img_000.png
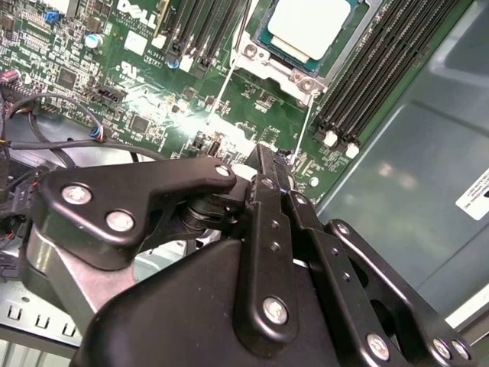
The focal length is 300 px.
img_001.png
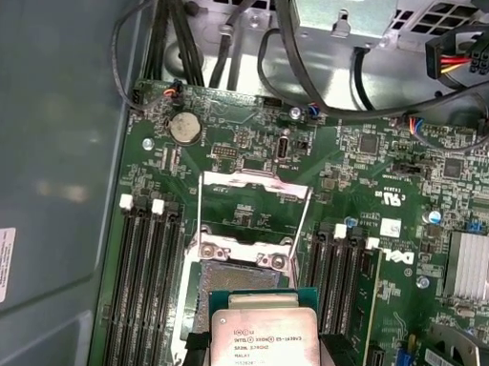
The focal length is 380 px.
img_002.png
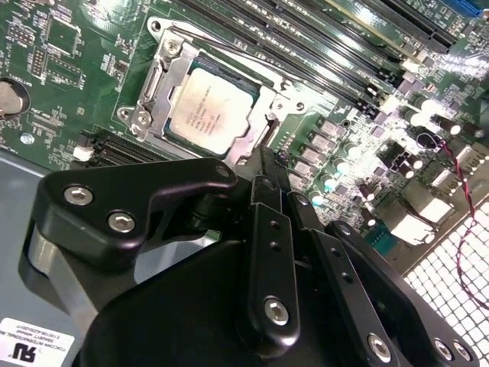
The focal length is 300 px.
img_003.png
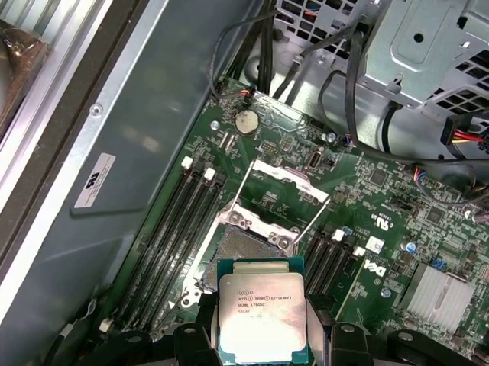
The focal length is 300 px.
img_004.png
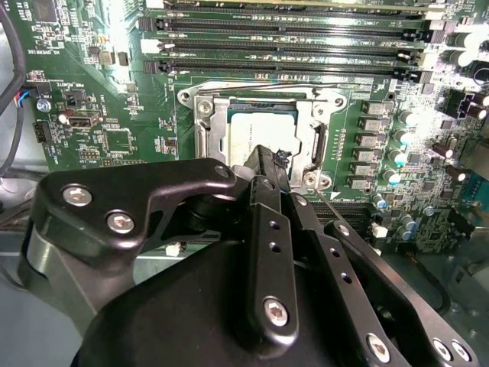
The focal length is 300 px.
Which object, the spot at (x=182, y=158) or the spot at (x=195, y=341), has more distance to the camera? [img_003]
The spot at (x=182, y=158)

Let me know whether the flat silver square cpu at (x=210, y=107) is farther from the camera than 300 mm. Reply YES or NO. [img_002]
NO

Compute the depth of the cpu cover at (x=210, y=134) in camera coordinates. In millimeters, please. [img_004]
187 mm

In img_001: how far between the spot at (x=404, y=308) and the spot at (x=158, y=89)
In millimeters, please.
221 mm

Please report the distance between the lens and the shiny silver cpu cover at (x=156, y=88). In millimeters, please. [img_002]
176 mm

